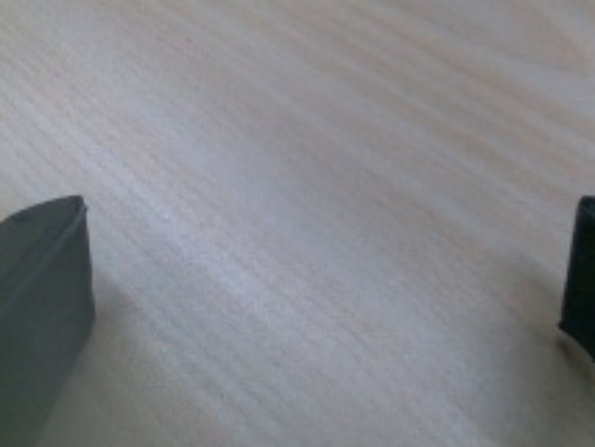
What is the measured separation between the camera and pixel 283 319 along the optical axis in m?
0.11

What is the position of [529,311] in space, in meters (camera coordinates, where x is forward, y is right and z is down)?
(0.109, 0.041, 0.015)

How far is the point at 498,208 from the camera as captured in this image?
0.12m

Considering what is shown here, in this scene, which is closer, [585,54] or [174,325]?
[174,325]

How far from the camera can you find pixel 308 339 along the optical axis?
10.5 cm

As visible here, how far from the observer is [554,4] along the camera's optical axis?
0.14m

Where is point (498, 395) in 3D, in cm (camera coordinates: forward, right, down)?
(10.3, 3.3, 2.8)

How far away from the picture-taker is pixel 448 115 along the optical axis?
125 mm

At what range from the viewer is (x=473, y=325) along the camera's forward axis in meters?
0.11

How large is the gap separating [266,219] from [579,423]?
6.2 centimetres

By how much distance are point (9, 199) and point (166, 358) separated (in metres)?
0.04

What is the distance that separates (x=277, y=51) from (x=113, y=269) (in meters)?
0.06

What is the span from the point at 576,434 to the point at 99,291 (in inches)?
3.26

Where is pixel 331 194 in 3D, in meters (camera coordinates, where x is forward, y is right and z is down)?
(0.116, 0.006, -0.006)

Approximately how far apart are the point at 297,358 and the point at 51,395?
0.04 m

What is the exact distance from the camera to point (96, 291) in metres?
0.11

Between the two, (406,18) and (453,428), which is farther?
(406,18)

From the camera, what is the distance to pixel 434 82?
0.423 feet

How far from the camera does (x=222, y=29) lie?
13.3cm

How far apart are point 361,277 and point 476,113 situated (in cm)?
4.5
